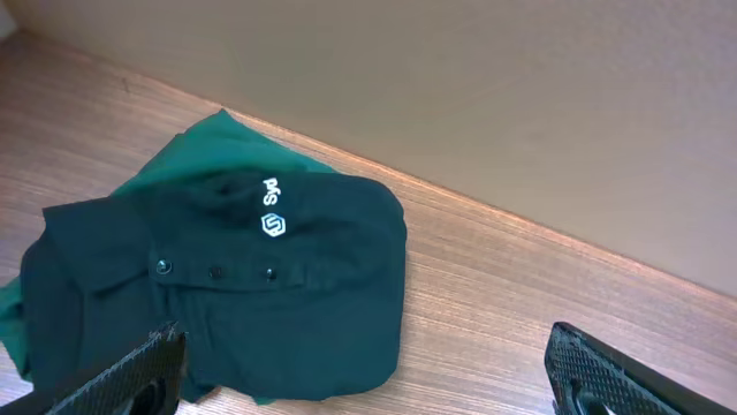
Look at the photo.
the small white logo at <272, 220> left/right from fingers = Left by 9 cm
the green garment at <219, 145> left/right of gripper = Left
TCP approach offset of the green garment at <219, 145> = 31 cm
